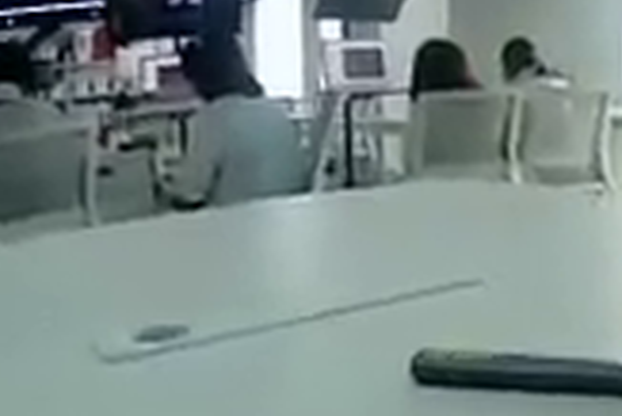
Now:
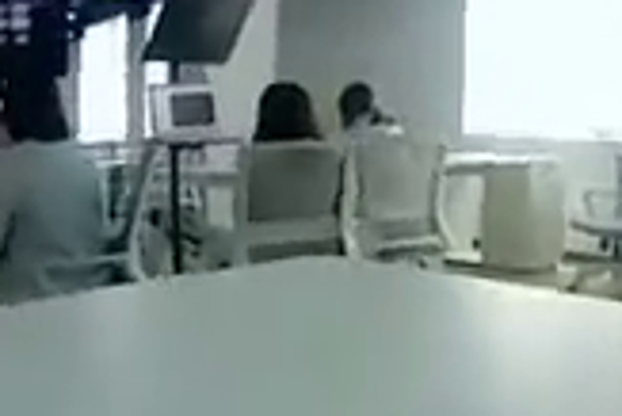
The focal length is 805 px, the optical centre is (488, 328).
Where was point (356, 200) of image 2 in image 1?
[519, 146]
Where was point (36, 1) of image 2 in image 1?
out of view
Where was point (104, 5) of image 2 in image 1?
out of view
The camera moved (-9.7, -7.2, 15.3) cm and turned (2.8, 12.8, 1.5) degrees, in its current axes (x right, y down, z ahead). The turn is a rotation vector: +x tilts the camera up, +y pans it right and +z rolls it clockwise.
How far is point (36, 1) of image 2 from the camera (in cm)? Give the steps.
Same point in image 1: out of view, so can't triangulate
Estimated depth ≈ 272.8 cm
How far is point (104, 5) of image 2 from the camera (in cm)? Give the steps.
Same point in image 1: out of view, so can't triangulate
Estimated depth ≈ 537.5 cm
